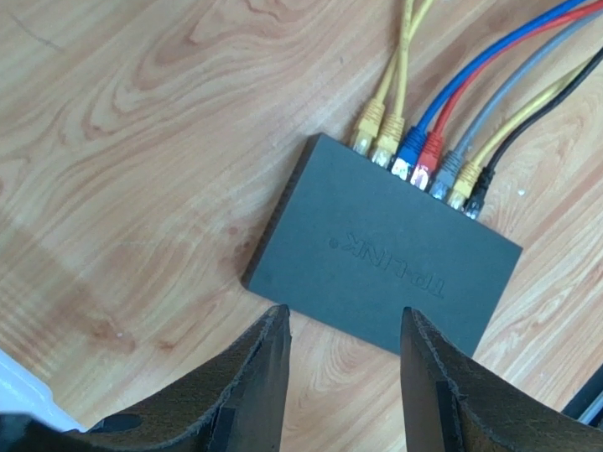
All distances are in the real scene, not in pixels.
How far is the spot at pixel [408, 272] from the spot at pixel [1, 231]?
Roughly 22.8 cm.
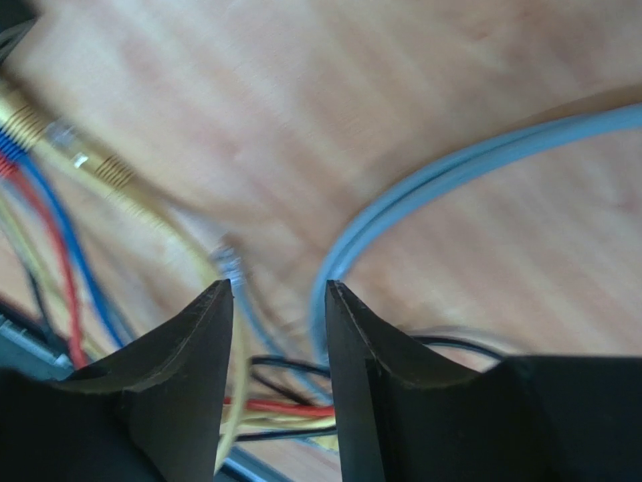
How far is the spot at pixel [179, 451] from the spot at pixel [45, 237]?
Roughly 23.8 cm.
